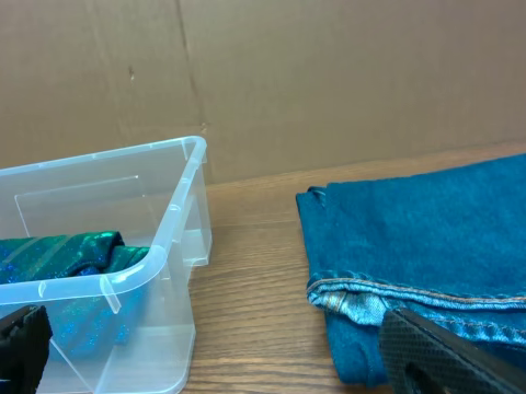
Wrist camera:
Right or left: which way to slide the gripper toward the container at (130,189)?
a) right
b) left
b
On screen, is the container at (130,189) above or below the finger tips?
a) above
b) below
a
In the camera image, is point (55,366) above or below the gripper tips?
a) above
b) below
b
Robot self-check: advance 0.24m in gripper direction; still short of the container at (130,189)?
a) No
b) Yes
b
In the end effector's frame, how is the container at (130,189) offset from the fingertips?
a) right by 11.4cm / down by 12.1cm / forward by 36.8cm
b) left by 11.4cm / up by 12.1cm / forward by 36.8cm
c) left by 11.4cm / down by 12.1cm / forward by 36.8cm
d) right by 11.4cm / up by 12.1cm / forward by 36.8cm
c
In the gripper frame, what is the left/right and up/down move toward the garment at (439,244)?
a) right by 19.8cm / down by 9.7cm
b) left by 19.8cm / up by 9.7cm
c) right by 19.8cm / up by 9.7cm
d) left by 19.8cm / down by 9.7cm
a
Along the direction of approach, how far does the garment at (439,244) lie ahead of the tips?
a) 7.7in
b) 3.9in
a
